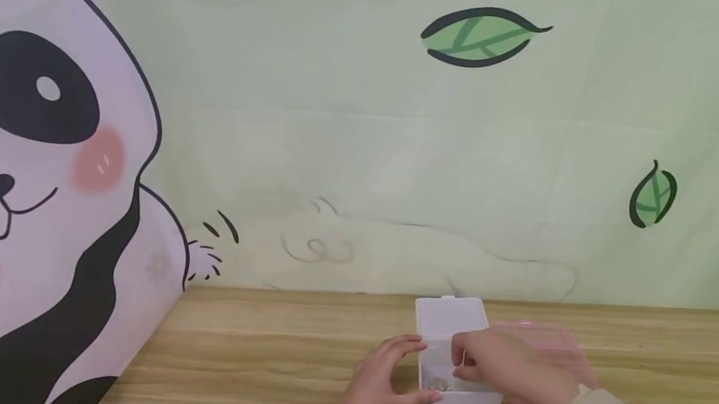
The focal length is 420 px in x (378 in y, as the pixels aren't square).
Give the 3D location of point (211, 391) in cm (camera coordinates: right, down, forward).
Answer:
(-19.1, 27.5, 55.5)

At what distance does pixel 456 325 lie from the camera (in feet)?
1.852

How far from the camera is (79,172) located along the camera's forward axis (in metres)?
0.471

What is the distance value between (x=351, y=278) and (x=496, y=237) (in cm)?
24.6

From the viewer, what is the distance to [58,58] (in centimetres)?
43.7

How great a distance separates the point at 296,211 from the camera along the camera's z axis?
623 mm

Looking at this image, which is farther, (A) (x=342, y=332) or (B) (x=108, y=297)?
(A) (x=342, y=332)

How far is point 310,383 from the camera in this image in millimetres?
553

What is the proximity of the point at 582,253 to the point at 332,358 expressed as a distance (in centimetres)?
40.7

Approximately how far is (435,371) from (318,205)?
0.300 metres

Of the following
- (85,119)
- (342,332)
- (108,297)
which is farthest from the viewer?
(342,332)

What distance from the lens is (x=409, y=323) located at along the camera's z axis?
0.639 meters

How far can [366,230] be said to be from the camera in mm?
631

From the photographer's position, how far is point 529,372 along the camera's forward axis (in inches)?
15.57

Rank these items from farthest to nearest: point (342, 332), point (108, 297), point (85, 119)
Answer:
point (342, 332), point (108, 297), point (85, 119)

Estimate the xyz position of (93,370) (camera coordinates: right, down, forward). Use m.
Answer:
(-0.319, 0.227, 0.524)

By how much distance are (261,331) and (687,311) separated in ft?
2.222

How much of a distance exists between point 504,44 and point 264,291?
555 millimetres

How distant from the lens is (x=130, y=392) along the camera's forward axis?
0.568 m

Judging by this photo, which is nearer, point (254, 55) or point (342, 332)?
point (254, 55)

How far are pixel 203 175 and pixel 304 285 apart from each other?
0.839ft

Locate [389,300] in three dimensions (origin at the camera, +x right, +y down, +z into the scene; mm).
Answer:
(51, 183, 692)
